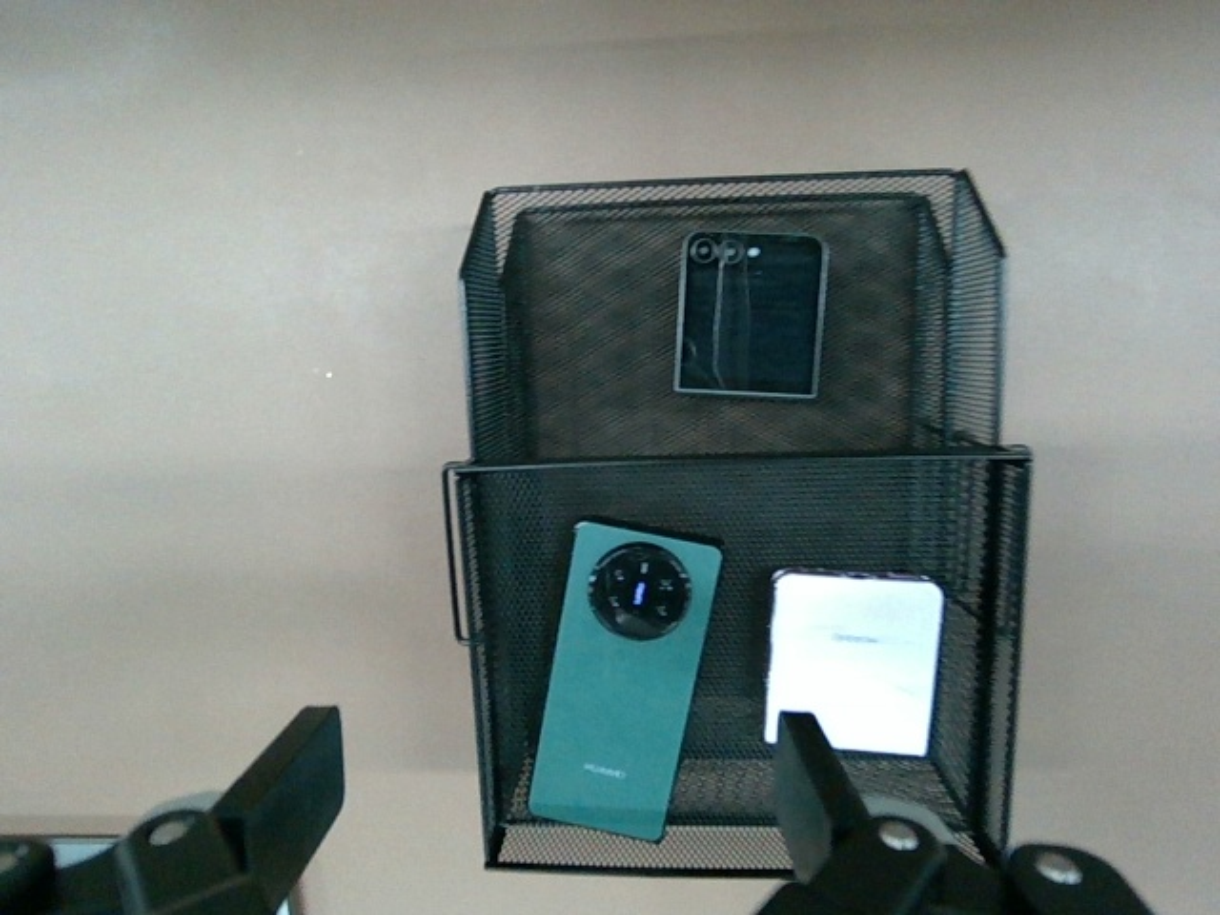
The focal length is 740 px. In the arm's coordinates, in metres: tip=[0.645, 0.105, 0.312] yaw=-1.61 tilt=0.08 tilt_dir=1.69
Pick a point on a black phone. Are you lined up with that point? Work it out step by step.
Black phone: at (752, 294)
Going straight down, the gripper lands at: (618, 539)
Offset right in the picture ≈ 0.066 m
Offset up in the picture ≈ 0.115 m
Picture right, in the arm's axes = (cos(yaw), sin(yaw)) = (cos(-1.61), sin(-1.61)) = (-0.039, -0.999)
Picture up, in the arm's axes = (-sin(yaw), cos(yaw)) = (0.999, -0.039)
Move = offset right × picture right + offset up × picture up = 0.066 × (-0.039, -0.999) + 0.115 × (0.999, -0.039) = (0.112, -0.070) m
New position = tip + move = (0.645, 0.105) + (0.112, -0.070) = (0.757, 0.035) m
Distance to move = √(0.112² + (-0.070)²) = 0.132 m
Lined up (within 0.02 m)? 0.132 ≥ 0.02, so no
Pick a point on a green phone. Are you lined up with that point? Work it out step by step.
Green phone: at (641, 589)
Going straight down, the gripper lands at: (618, 539)
Offset right in the picture ≈ 0.010 m
Offset up in the picture ≈ -0.025 m
Picture right, in the arm's axes = (cos(yaw), sin(yaw)) = (cos(-1.61), sin(-1.61)) = (-0.039, -0.999)
Picture up, in the arm's axes = (-sin(yaw), cos(yaw)) = (0.999, -0.039)
Move = offset right × picture right + offset up × picture up = 0.010 × (-0.039, -0.999) + (-0.025) × (0.999, -0.039) = (-0.025, -0.009) m
New position = tip + move = (0.645, 0.105) + (-0.025, -0.009) = (0.620, 0.096) m
Distance to move = √((-0.025)² + (-0.009)²) = 0.027 m
Lined up (within 0.02 m)? 0.027 ≥ 0.02, so no
